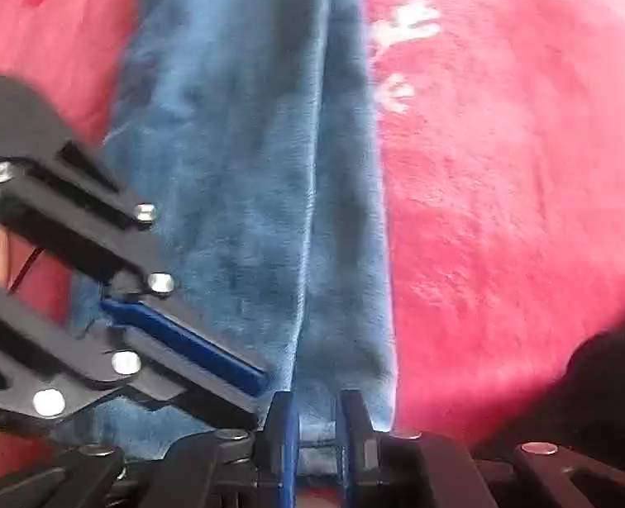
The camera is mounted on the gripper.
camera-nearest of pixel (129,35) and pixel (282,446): Pixel (282,446)
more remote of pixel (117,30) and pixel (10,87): Pixel (117,30)
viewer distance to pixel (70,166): 21.5 cm
